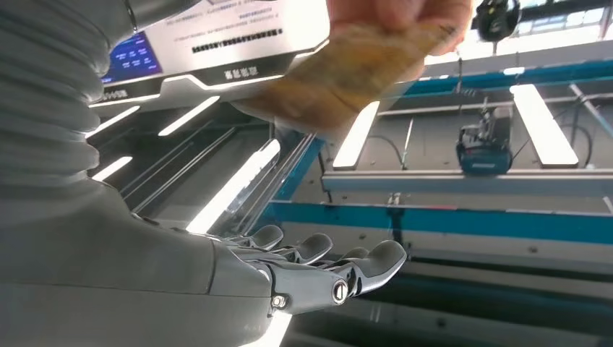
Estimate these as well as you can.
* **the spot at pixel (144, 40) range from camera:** 4.80 m
